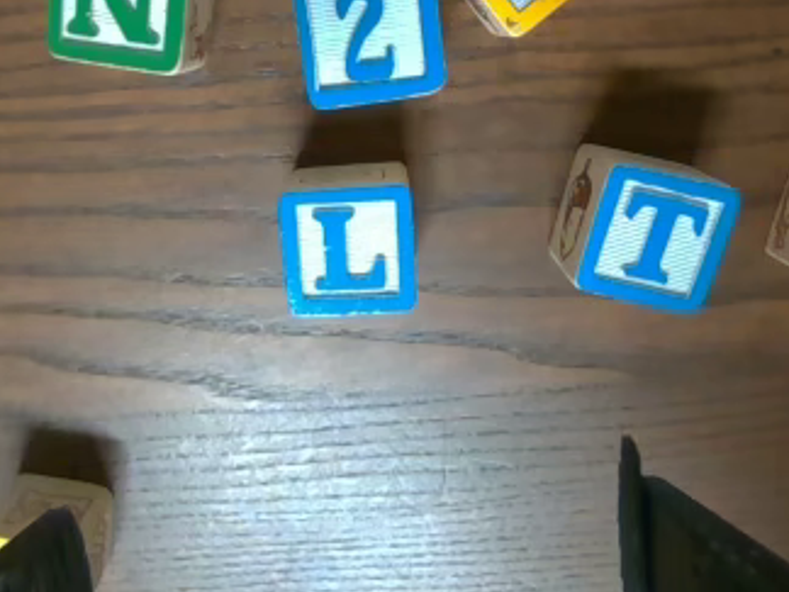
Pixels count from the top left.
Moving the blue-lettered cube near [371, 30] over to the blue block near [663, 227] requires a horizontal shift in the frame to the right.
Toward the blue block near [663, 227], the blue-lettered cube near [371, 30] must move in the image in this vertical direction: down.
